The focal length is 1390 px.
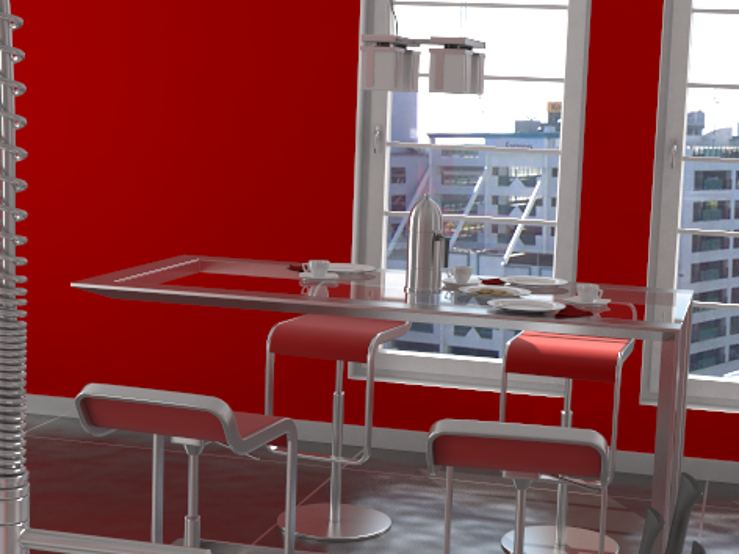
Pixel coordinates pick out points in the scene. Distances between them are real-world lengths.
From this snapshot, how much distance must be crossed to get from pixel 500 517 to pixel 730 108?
1.98 metres

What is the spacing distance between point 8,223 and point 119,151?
17.1ft

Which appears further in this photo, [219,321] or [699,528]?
[219,321]

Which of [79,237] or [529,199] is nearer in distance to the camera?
[529,199]

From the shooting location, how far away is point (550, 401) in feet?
19.7

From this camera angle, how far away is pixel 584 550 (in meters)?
4.84

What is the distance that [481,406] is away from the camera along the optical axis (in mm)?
6079

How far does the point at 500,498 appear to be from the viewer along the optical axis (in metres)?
5.48

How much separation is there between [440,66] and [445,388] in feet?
8.24

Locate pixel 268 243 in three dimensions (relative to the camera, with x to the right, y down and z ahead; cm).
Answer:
(-45, -15, 626)

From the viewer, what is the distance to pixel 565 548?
4.85 meters

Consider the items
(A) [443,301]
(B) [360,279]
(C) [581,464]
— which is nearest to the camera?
(C) [581,464]

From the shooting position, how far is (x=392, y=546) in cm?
485

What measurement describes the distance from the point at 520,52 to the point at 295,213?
1.22 metres

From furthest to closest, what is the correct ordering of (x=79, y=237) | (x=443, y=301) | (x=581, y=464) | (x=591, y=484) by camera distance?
(x=79, y=237) → (x=591, y=484) → (x=443, y=301) → (x=581, y=464)

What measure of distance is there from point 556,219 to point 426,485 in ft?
4.26

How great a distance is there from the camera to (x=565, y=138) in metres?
5.95

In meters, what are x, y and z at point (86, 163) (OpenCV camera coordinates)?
(-1.30, -0.52, 6.46)

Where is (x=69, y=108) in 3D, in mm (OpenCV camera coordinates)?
(-1374, -774, 6447)

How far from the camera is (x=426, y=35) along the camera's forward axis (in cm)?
608

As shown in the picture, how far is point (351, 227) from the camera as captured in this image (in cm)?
615

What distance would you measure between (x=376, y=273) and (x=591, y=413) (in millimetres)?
1889
